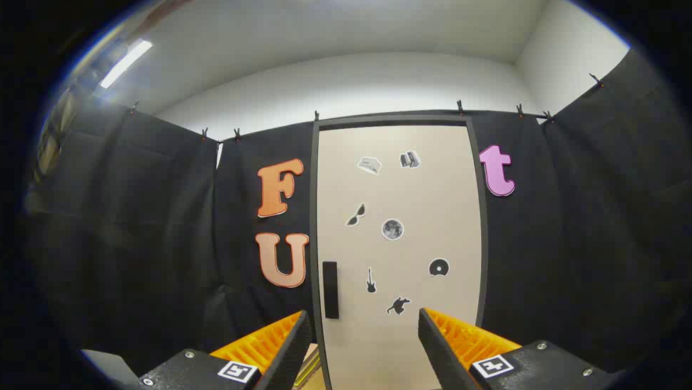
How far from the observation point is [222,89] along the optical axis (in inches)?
84.35

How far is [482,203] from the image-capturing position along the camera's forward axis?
1.418ft

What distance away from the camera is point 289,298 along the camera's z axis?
1000mm

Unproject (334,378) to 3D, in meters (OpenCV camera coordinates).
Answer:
(-0.039, 0.516, 0.400)

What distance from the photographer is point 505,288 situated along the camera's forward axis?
815 mm

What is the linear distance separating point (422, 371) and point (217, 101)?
9.417 feet

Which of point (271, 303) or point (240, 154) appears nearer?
point (271, 303)

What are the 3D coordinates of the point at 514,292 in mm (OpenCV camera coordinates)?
(801, 512, 792)

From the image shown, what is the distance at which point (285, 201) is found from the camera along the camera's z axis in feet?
3.710

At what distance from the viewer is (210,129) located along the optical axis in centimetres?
195.2

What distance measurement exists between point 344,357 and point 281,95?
2.187 m

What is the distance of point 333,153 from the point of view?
517 millimetres

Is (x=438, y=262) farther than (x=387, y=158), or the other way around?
(x=387, y=158)

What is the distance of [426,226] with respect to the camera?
1.454 ft

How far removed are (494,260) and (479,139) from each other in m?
0.694

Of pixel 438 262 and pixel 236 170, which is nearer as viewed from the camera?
pixel 438 262

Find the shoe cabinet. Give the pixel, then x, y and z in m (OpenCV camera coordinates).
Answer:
[396,257], at (0.100, 0.143, 0.439)

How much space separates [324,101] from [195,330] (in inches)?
79.23

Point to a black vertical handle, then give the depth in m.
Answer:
(330, 289), 0.435 m
